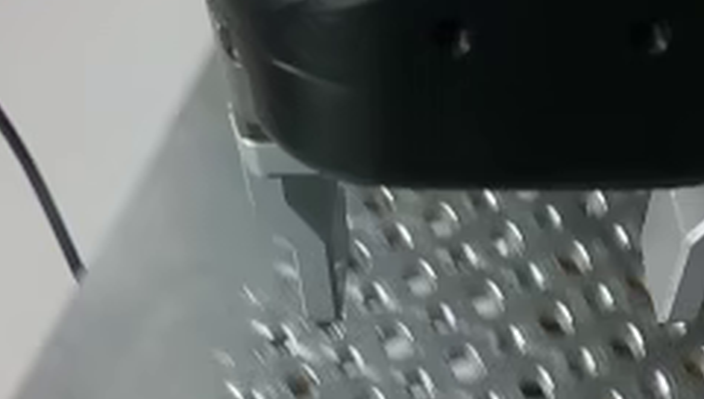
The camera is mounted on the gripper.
[request] From where this photo was taken, how far away is point (391, 288)?
A. 10 inches
B. 19 inches
C. 3 inches
D. 5 inches
[reply] A.
[request] Find the depth of point (385, 353).
A. 6 inches
B. 16 inches
C. 10 inches
D. 26 inches
[reply] C.
[request] Point (418, 198) is how far from the camera?
A. 11 inches
B. 22 inches
[reply] A.
[request] Depth of point (171, 353) from the viewer?
A. 5 inches
B. 10 inches
[reply] B.
[request] Range to point (388, 250)?
A. 22 inches
B. 10 inches
[reply] B.
[request] In this image, is point (77, 309) over 20 inches away from the camera?
A. Yes
B. No
[reply] B.
[request] distance from camera to point (503, 330)?
A. 14 inches
B. 7 inches
C. 10 inches
[reply] C.
